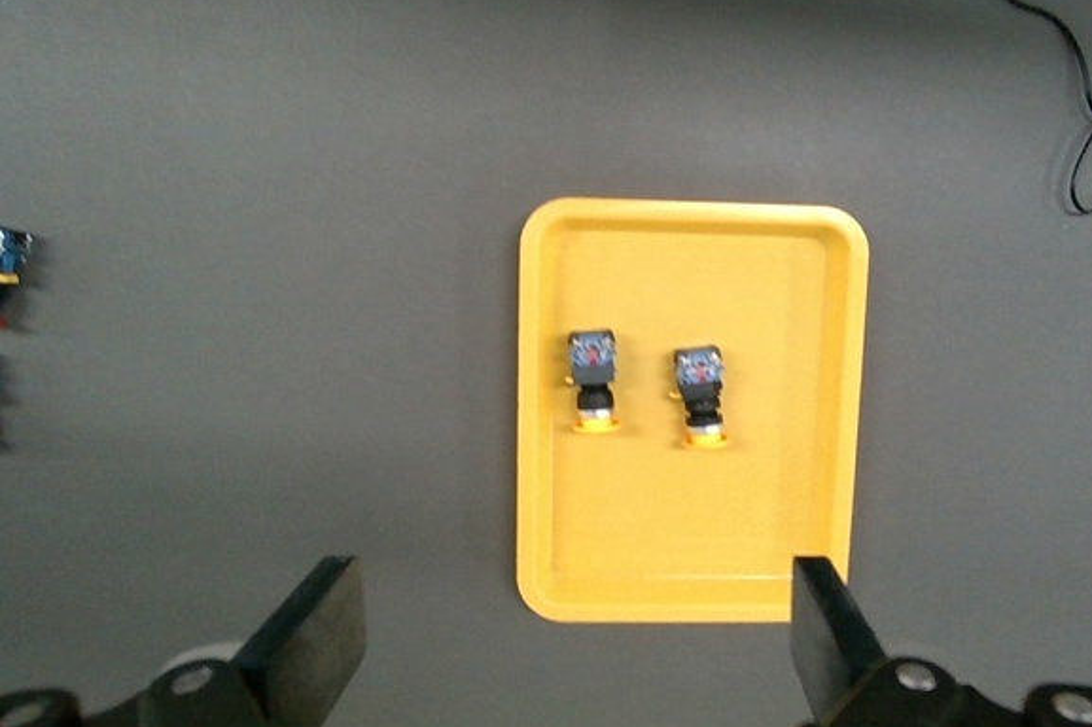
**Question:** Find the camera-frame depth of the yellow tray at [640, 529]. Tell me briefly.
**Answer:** Depth: 60.4 cm.

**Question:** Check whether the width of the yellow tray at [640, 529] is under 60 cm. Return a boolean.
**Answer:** true

